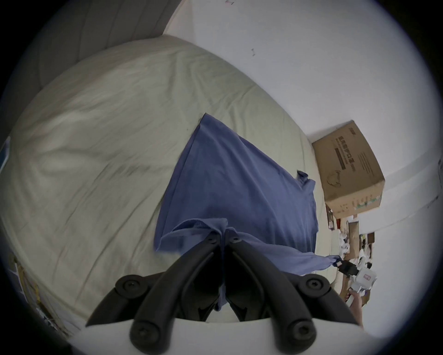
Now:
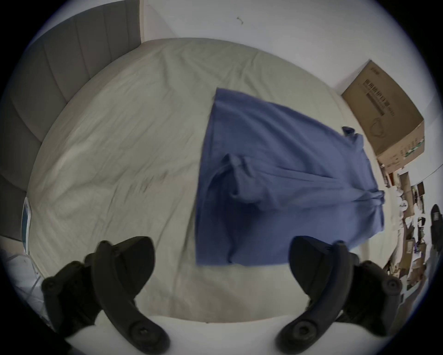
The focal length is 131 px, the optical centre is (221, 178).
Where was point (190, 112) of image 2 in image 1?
[178, 126]
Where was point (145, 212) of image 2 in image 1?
[125, 191]
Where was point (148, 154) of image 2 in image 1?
[138, 148]
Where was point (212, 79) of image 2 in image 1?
[205, 102]
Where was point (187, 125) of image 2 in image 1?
[173, 136]
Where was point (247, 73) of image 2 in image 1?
[235, 105]
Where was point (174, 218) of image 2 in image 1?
[146, 202]
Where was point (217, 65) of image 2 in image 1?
[214, 89]
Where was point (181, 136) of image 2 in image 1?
[166, 143]
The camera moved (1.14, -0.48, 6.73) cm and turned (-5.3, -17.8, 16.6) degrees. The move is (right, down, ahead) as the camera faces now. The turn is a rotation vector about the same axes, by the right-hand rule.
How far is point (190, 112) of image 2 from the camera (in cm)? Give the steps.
Match in image 1: (178, 126)
Lens distortion: too large to triangulate
Depth by eye ~ 20.2 cm
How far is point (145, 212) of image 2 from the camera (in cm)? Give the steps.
Match in image 1: (125, 191)
Lens distortion: too large to triangulate
Depth by eye ~ 13.7 cm
